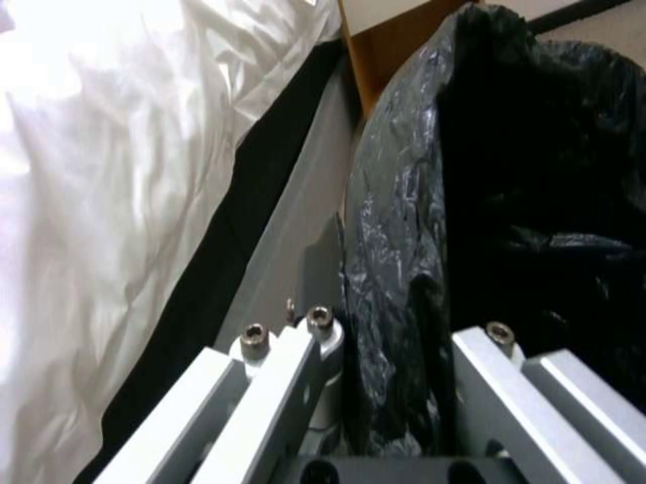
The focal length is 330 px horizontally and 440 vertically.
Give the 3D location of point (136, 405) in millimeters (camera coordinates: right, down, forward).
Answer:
(-222, 149, 389)

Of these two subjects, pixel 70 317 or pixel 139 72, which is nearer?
pixel 70 317

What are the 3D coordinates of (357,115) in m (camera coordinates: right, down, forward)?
(0.140, -0.365, 1.284)

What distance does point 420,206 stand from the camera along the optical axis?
0.331 feet

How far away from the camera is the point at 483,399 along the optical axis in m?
0.080

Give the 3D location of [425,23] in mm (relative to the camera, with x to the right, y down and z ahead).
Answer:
(389, -607, 1224)

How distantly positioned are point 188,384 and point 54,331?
10.26 inches

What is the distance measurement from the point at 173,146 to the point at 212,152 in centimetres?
6.6

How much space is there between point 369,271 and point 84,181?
31.4 cm

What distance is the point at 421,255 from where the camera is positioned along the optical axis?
9.7 cm

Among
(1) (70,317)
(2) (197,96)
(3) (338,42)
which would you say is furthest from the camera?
(3) (338,42)

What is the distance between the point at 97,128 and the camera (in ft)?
1.069

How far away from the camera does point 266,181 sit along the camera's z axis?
70.3 cm

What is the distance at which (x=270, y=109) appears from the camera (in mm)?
746

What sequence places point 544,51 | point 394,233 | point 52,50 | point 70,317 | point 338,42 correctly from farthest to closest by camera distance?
point 338,42 > point 52,50 > point 70,317 > point 544,51 > point 394,233

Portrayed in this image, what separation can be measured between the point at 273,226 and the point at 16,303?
1.526ft

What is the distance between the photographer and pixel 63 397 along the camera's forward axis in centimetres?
26.7

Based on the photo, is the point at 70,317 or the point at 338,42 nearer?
the point at 70,317

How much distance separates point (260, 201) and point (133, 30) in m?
0.328

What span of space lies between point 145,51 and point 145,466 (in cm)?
42.3

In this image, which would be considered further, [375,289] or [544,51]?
[544,51]

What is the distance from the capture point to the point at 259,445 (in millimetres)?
66

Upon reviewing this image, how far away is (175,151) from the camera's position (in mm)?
399
